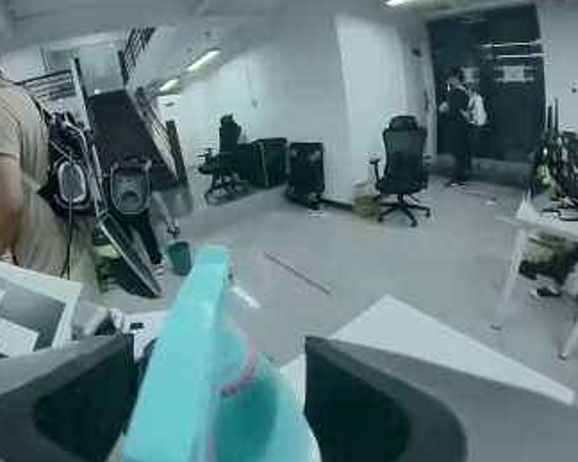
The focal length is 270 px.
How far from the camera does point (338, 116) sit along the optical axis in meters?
3.350

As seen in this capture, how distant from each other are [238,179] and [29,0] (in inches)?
149.62

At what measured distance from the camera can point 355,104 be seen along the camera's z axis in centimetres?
325.9

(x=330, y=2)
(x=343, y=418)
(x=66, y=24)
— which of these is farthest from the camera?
(x=330, y=2)

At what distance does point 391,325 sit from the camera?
0.800 meters

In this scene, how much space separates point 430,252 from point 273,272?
1.542 metres

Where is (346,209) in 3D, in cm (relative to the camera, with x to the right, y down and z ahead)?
(80.5, -28.8, 379.8)

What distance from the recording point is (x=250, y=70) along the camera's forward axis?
4016mm

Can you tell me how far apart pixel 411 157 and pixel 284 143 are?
187.1cm

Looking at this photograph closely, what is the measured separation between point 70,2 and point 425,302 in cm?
438.8

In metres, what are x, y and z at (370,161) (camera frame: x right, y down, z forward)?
(1.028, -0.843, 3.346)

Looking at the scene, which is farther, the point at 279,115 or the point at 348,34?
the point at 279,115

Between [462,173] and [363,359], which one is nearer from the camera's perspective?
[363,359]

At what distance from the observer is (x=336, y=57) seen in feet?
9.903

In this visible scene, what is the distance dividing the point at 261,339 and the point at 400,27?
183.09 inches

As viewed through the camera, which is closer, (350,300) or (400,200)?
(350,300)

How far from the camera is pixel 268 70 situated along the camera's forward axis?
3784 mm

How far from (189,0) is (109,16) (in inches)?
40.36

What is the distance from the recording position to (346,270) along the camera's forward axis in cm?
251.6

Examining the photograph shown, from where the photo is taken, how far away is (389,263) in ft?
8.404

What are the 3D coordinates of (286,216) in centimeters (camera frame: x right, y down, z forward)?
(-3.1, -19.7, 379.9)

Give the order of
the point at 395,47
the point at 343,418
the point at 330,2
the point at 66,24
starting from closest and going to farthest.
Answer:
the point at 343,418, the point at 66,24, the point at 330,2, the point at 395,47

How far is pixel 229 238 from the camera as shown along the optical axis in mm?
3289
